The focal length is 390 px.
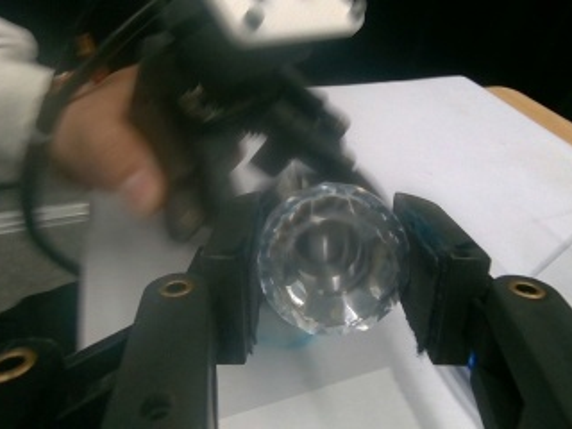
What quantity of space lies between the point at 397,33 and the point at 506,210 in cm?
102.4

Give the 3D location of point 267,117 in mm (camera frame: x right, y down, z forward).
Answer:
(-8, -45, 179)

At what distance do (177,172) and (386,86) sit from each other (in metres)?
0.412

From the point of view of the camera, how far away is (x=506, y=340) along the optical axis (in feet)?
0.201

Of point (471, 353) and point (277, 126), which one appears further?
point (277, 126)

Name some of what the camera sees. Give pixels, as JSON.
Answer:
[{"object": "clear faceted bottle", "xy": [329, 260]}]

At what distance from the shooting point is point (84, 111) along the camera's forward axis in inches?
6.78

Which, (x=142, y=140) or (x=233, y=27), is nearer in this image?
(x=233, y=27)

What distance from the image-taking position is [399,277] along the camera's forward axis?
3.41 inches

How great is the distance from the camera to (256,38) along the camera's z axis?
12.7 cm

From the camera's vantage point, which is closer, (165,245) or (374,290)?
(374,290)

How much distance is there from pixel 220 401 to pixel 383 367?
0.089 metres

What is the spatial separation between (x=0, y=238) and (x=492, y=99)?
1.281m

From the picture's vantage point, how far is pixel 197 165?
0.523 feet

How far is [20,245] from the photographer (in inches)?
44.11

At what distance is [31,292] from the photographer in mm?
1023

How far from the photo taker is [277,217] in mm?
89

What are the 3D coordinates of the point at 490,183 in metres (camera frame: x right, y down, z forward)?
(0.192, -0.029, 0.357)
